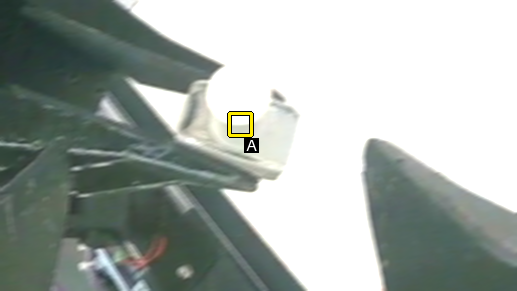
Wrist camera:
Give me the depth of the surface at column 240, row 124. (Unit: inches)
about 6.6 in
